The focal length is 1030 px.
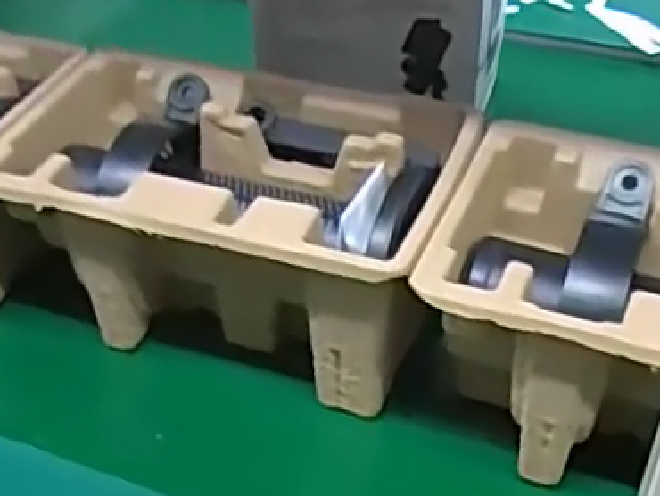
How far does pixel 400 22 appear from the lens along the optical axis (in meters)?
0.654

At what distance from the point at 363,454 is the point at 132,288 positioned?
14.7cm

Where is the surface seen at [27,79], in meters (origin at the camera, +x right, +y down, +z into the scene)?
(-0.170, -0.095, 0.575)

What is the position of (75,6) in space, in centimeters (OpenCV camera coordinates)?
(-23.3, -22.2, 94.3)

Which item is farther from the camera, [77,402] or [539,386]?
[77,402]

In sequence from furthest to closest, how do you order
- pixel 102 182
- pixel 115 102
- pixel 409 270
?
1. pixel 115 102
2. pixel 102 182
3. pixel 409 270

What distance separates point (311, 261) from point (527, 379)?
4.13 inches

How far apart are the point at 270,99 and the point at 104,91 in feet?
0.302

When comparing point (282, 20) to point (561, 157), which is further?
point (282, 20)

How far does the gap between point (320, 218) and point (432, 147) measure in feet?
0.302

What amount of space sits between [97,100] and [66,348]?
141 mm

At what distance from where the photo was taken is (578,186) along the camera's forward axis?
1.679 ft

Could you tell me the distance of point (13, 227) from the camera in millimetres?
533

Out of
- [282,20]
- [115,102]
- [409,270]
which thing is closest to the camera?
[409,270]

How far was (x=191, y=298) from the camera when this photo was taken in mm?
541

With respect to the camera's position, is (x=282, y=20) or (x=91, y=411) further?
(x=282, y=20)

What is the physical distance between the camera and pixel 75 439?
602 mm

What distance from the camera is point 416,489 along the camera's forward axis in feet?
1.729

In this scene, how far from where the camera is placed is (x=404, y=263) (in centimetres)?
44.3

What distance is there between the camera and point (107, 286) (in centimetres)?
52.4

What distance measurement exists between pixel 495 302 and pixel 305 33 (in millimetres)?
305

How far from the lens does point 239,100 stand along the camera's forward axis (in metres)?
0.563

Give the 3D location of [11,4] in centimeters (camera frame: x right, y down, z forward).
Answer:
(-29.0, -22.2, 93.2)
